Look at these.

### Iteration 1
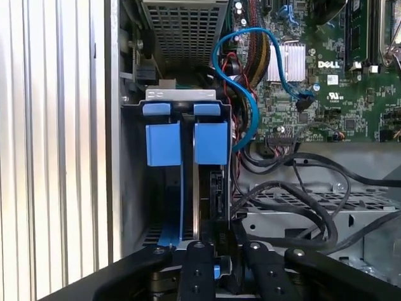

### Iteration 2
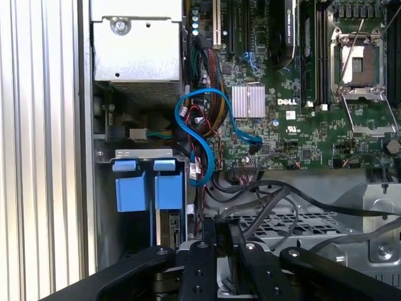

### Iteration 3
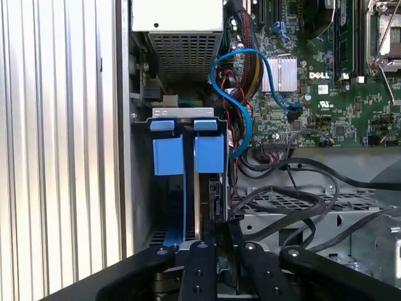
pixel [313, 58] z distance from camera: 32.2cm
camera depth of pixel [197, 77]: 28.4cm
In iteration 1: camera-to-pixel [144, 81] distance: 17.6cm
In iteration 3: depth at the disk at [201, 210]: 18.8cm
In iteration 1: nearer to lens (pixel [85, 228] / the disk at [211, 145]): the disk at [211, 145]
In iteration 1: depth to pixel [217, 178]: 16.5cm
